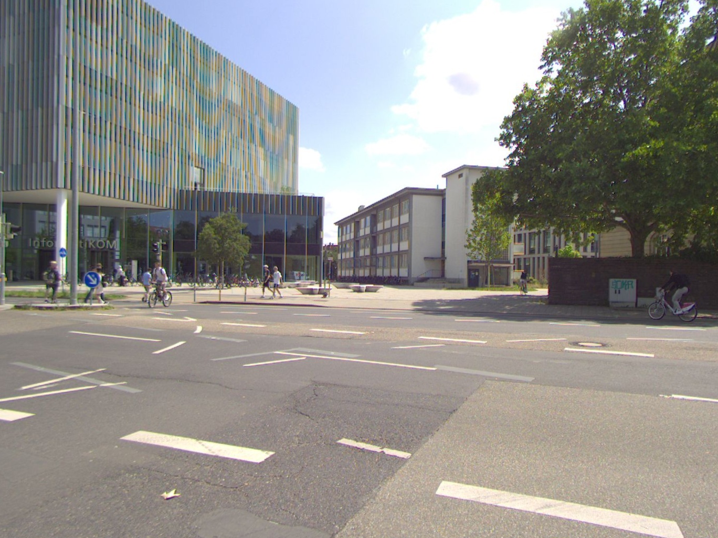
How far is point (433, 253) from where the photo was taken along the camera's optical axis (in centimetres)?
6123

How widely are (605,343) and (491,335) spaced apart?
217cm

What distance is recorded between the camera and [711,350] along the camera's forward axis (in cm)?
941

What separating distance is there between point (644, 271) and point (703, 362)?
756 inches

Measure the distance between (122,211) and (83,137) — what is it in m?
11.5

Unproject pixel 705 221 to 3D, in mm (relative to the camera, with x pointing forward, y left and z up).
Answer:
(25858, -17187, 2261)

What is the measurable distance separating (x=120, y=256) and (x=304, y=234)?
66.8ft

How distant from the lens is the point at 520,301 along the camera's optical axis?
84.4 feet

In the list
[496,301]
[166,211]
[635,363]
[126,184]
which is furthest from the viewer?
[166,211]

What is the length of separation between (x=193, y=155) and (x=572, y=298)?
48037 millimetres

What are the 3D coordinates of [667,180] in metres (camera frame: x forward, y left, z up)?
(19.84, -11.74, 3.26)

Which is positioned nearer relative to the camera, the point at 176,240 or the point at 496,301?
the point at 496,301

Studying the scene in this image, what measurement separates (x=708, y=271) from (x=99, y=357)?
26.4 m

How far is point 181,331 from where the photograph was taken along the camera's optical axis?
1107cm

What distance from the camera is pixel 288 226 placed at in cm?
6066

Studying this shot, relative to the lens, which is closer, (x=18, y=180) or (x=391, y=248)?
(x=18, y=180)

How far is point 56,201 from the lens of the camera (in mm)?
44295

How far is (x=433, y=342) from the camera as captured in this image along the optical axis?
9821 mm

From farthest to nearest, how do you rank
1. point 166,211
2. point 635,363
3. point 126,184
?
1. point 166,211
2. point 126,184
3. point 635,363

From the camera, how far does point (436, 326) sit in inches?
483

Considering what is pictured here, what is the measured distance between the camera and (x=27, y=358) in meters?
7.59

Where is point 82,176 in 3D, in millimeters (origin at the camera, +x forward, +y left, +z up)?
(45914, 24652, 7953)
